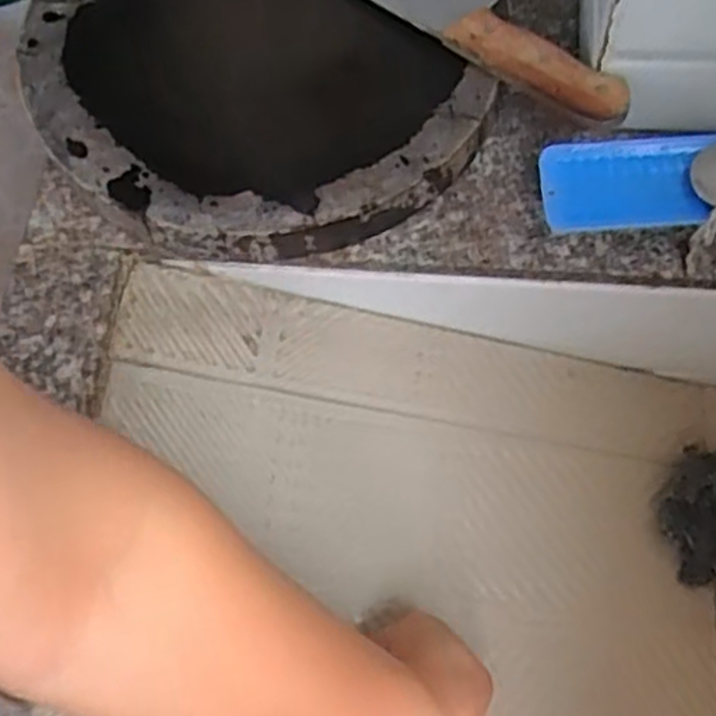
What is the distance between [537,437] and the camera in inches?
24.57

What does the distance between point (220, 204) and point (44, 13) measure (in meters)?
0.211

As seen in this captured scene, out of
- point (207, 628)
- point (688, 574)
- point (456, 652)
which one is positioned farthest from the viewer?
point (688, 574)

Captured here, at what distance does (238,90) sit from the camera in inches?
22.35

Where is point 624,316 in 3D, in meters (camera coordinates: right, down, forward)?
(0.191, -0.030, 0.612)

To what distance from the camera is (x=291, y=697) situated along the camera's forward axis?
36.6cm

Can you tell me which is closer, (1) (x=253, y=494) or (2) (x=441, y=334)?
(1) (x=253, y=494)

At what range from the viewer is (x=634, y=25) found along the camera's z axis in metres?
0.456

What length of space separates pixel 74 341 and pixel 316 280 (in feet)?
0.511

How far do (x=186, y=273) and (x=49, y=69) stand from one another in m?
0.163

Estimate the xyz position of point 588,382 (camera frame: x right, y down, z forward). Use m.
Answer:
(0.173, 0.018, 0.651)

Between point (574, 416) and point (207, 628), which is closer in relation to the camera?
point (207, 628)

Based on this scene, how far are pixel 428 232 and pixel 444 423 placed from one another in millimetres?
139

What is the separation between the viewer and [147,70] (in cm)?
57.0

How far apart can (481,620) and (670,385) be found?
243 mm

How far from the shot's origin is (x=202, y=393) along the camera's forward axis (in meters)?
0.556

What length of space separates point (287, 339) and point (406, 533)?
0.484 ft

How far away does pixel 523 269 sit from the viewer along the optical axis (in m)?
0.526

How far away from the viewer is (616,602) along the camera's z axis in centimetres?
60.9

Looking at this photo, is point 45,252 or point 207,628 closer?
point 207,628

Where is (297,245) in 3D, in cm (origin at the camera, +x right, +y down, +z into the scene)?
(-3.7, -6.8, 51.9)

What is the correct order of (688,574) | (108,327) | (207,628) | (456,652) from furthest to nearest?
1. (688,574)
2. (108,327)
3. (456,652)
4. (207,628)

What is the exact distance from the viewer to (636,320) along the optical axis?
2.024 ft
